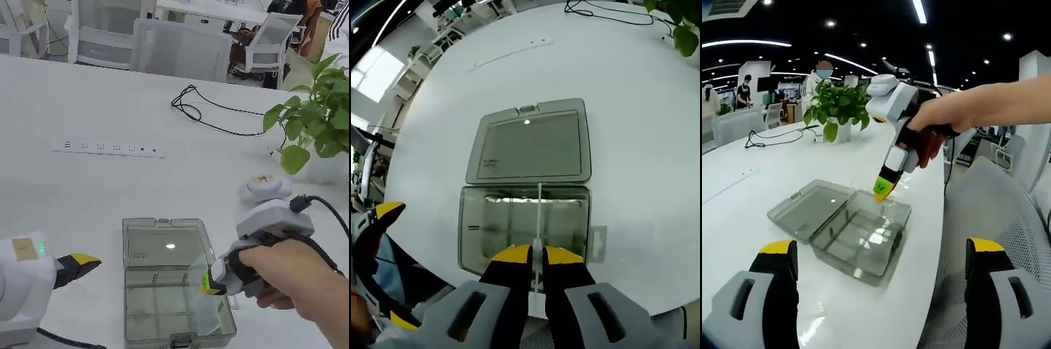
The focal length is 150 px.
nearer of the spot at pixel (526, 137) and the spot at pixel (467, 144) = spot at pixel (526, 137)
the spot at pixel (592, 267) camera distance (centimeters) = 14.8
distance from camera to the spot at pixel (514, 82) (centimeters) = 27.8
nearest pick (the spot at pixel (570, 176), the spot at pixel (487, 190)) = spot at pixel (570, 176)
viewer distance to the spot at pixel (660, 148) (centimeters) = 14.5
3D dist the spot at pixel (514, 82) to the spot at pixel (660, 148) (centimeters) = 28.9
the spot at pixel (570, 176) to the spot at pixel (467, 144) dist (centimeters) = 20.9
